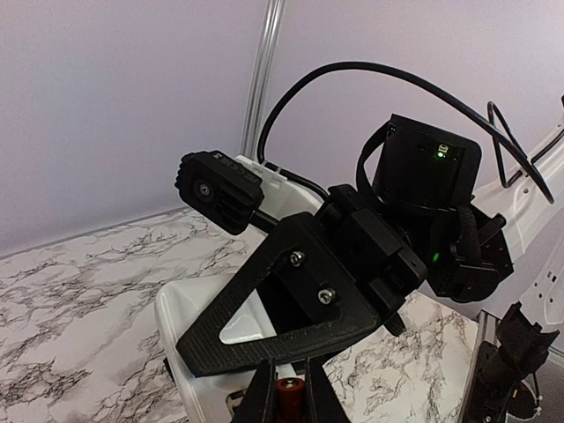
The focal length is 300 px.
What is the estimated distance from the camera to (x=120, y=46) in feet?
1.49

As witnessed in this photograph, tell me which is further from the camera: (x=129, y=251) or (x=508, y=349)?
(x=129, y=251)

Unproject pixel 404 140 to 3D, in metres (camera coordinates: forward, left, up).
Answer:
(0.176, -0.074, 0.049)

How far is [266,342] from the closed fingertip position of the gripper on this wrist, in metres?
0.02

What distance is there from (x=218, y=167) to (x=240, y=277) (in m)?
0.07

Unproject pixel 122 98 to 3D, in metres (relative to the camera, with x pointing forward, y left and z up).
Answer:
(0.510, 0.337, 0.244)

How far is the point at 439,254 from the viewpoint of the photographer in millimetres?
206

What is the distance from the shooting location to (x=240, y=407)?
6.4cm

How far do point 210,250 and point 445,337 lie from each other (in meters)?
0.48

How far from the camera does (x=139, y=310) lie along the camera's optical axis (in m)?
0.39

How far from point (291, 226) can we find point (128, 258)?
0.47m

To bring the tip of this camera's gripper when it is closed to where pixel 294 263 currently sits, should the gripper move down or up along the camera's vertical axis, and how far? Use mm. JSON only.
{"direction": "up", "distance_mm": 33}

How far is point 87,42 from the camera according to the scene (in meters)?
0.40

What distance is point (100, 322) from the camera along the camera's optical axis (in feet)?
1.14

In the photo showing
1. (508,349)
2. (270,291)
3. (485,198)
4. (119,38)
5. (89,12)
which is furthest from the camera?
(119,38)

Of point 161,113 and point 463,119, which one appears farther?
point 161,113

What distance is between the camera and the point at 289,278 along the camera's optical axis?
0.13m

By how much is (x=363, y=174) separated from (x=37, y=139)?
0.56 metres

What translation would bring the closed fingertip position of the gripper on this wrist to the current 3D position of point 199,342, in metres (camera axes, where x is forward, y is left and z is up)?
(0.003, 0.032, 0.009)

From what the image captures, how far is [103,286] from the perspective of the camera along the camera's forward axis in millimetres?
411

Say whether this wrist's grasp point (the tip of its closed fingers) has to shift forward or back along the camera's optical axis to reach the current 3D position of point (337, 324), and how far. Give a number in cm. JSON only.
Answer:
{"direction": "forward", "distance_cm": 2.1}

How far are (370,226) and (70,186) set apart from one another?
1.971 feet

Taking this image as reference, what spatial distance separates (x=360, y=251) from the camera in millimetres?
131

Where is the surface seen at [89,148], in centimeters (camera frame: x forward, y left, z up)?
(49.6, 39.7, 13.9)

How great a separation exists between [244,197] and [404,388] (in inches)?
14.26

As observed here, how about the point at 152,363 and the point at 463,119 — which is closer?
the point at 152,363

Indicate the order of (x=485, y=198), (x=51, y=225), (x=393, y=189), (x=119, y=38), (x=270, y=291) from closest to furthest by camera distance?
1. (x=270, y=291)
2. (x=393, y=189)
3. (x=485, y=198)
4. (x=119, y=38)
5. (x=51, y=225)
